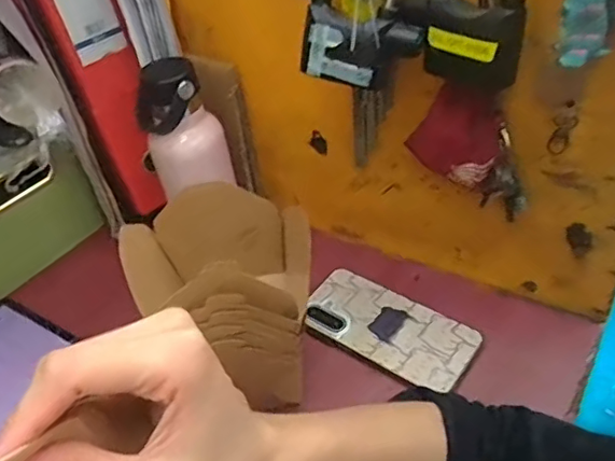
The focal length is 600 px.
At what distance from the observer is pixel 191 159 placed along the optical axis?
1.877 feet

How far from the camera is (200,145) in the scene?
569 millimetres

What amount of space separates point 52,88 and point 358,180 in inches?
11.70

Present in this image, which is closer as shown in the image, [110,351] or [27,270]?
[110,351]

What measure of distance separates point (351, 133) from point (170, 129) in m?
0.17

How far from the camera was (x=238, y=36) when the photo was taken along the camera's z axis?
0.58 metres

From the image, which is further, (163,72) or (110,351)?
(163,72)

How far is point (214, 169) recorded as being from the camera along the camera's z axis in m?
0.59

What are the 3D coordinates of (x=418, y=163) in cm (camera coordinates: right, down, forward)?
(9.9, -6.0, 53.8)

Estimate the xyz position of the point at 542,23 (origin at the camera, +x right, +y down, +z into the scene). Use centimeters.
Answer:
(15.9, -14.0, 40.5)

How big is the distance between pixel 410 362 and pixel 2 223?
42.5 cm

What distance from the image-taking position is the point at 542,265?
1.734 feet

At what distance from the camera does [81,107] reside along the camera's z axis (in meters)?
0.60

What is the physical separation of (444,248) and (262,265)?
184 mm

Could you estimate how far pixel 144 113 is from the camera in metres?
0.55

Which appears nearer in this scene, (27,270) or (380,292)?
(380,292)

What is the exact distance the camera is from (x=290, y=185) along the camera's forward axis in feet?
2.14

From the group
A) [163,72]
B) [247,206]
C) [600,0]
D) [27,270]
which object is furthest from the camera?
[27,270]

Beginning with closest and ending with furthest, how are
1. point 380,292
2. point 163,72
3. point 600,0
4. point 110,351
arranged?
point 110,351, point 600,0, point 163,72, point 380,292

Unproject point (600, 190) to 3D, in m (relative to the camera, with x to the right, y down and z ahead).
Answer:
(0.224, -0.031, 0.458)

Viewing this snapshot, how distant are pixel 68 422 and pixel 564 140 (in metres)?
0.38

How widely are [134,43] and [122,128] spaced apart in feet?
0.29

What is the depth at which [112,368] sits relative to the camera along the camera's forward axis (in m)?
0.20
